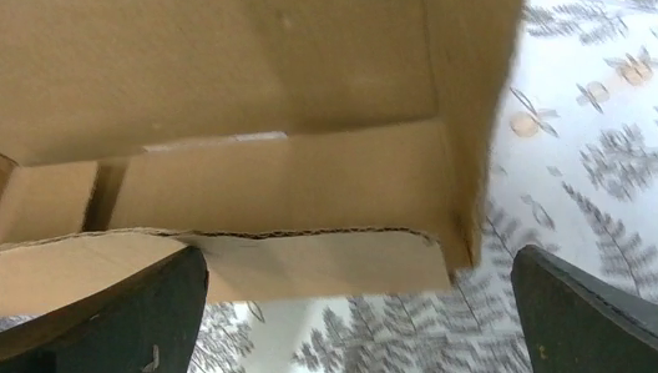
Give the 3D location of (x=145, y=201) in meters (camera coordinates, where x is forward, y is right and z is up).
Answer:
(0.220, -0.073, -0.006)

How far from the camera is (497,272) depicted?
17.6cm

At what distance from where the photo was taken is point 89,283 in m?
0.168

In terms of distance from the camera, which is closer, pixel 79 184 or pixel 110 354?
pixel 110 354

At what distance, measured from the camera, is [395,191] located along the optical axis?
19.1cm

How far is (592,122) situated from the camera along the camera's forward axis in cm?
18.0

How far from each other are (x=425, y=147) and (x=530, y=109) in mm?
39

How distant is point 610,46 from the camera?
0.185m

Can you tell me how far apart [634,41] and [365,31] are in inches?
3.95

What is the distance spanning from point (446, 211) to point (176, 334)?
0.323ft

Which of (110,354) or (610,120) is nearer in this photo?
(110,354)

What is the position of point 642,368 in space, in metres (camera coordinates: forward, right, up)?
(0.078, 0.047, -0.027)

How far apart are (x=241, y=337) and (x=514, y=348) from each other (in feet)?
0.312

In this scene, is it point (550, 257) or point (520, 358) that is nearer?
point (550, 257)

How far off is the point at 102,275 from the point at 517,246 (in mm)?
131

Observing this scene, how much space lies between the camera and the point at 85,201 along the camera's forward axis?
8.98 inches

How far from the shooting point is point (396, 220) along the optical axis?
0.188m

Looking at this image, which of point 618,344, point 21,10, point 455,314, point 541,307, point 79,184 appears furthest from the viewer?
point 79,184

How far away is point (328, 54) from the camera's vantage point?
0.551 ft

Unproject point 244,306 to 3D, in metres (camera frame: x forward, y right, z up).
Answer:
(0.200, -0.030, -0.044)

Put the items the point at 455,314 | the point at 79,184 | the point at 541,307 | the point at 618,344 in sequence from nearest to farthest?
the point at 618,344, the point at 541,307, the point at 455,314, the point at 79,184

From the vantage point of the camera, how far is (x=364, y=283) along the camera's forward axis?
16.4 cm

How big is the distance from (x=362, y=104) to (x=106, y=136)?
4.11 inches
